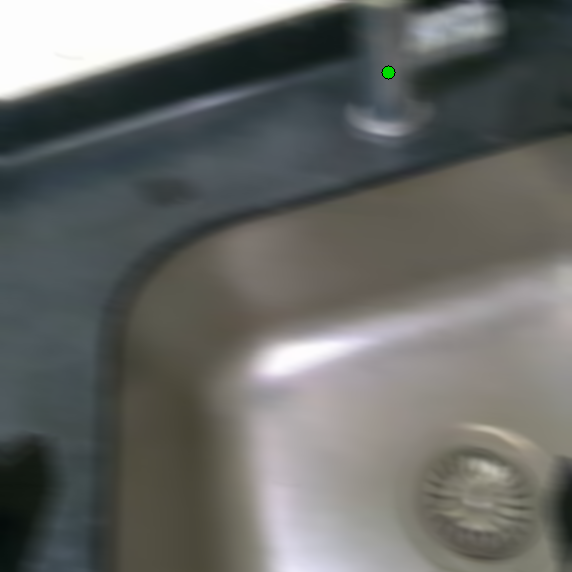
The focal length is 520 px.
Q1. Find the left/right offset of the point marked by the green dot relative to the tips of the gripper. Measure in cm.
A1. right 5.2 cm

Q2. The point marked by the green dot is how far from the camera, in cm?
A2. 35.5 cm

